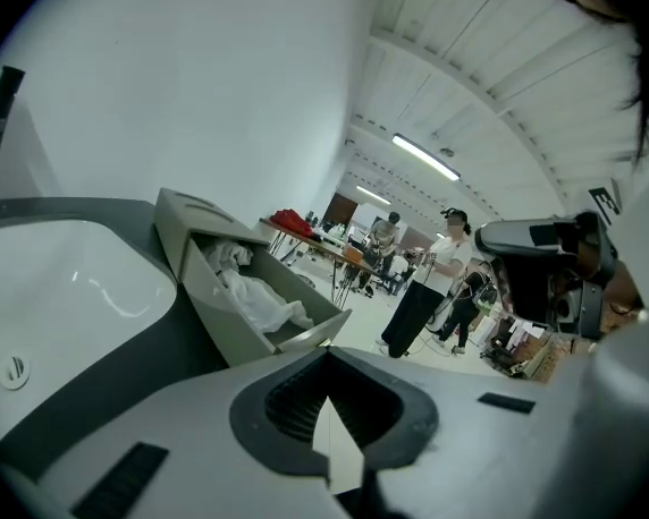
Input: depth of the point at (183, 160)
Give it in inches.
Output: That's 15 inches.
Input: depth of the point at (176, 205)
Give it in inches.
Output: That's 7 inches.
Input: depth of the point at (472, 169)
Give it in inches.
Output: That's 83 inches.
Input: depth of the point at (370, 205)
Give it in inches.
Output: That's 175 inches.
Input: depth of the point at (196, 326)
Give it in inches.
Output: That's 5 inches.
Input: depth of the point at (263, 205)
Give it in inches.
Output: That's 45 inches.
